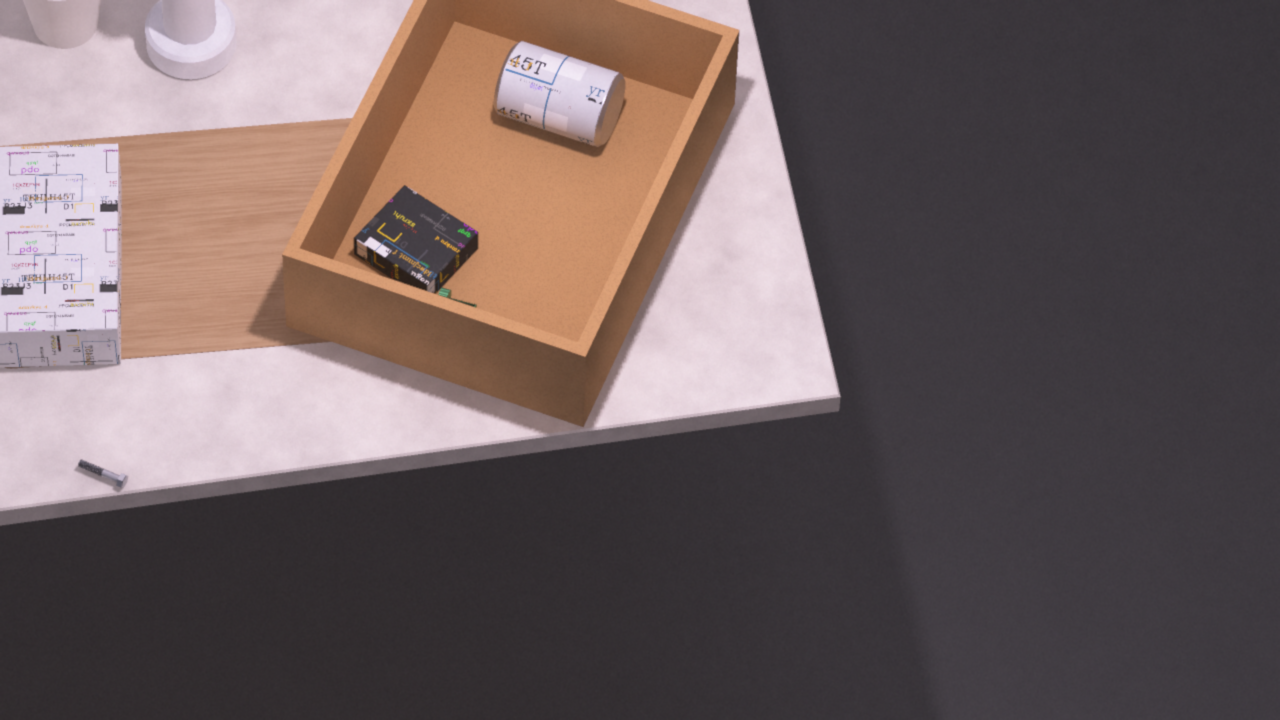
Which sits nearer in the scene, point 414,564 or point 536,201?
point 536,201

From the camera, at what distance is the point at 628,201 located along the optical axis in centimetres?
508.8

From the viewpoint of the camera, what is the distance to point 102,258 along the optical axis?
195.60 inches

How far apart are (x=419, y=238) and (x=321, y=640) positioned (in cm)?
64.7

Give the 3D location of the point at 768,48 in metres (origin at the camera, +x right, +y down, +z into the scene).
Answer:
(0.143, -0.347, 5.943)

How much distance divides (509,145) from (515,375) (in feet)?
0.975

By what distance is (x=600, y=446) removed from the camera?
5.651 m

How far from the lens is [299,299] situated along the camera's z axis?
16.260ft

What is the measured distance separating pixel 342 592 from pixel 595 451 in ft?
1.039

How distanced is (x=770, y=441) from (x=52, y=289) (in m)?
0.999

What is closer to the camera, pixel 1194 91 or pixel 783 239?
pixel 783 239

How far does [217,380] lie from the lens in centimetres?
497.0

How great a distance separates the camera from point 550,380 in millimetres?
4905

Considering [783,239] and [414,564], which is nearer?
[783,239]

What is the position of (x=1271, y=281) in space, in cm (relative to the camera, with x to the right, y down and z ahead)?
(68.6, -8.5, 578.7)

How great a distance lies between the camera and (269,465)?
4921 mm

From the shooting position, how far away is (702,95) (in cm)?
501.4
